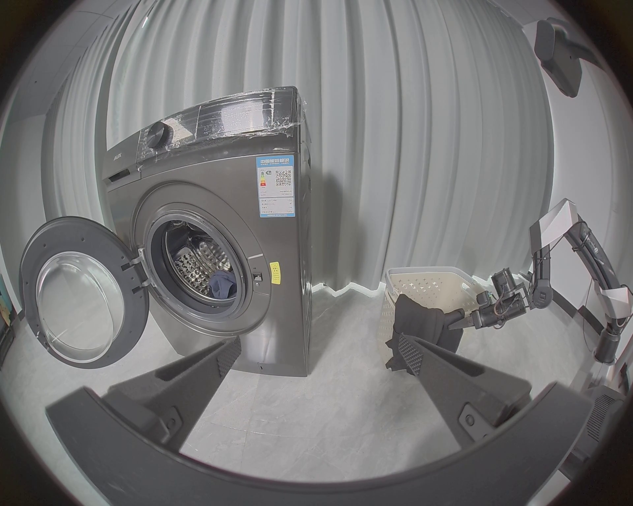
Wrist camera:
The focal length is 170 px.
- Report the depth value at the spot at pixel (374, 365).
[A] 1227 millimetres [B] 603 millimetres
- B
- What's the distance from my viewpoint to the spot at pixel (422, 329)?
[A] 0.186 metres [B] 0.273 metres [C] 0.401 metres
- C
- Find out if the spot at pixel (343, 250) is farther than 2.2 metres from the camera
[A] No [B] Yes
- A
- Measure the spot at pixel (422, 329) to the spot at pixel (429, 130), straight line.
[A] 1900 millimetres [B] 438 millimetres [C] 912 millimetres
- C
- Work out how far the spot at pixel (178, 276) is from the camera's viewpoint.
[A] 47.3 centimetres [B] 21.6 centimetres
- A
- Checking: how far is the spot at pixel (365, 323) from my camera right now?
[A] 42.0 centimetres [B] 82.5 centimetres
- B
